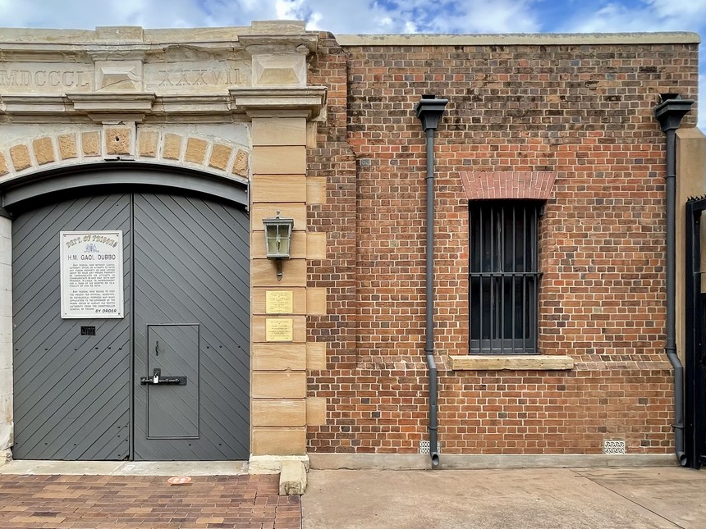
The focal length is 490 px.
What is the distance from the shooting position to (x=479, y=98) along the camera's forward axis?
5859mm

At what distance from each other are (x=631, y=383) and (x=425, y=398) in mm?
2383

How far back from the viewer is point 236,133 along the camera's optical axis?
5.53m

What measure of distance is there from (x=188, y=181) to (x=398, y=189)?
2462mm

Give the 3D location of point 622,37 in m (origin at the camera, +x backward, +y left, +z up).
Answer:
(-5.94, -3.19, 2.71)

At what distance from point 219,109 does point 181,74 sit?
0.65 meters

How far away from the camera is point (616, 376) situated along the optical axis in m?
5.91

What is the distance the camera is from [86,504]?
4584 millimetres

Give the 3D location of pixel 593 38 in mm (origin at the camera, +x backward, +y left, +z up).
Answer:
(-5913, -2848, 2700)

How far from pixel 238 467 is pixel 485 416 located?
112 inches

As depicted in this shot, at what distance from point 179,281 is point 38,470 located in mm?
2533

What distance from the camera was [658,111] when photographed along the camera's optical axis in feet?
19.3

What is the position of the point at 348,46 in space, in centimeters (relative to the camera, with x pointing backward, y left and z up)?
(-572, 6, 259)

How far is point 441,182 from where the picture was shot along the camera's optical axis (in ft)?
19.1

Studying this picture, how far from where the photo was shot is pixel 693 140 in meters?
5.94

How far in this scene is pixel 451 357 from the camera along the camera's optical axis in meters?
5.79

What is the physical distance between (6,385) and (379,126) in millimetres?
5305

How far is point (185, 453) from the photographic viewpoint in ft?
18.9
